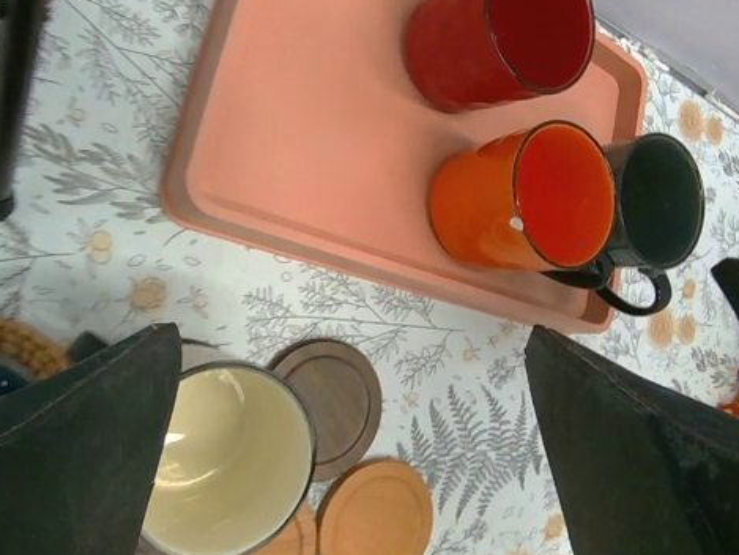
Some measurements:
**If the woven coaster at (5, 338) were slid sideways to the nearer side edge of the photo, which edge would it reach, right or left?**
left

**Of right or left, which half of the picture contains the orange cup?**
right

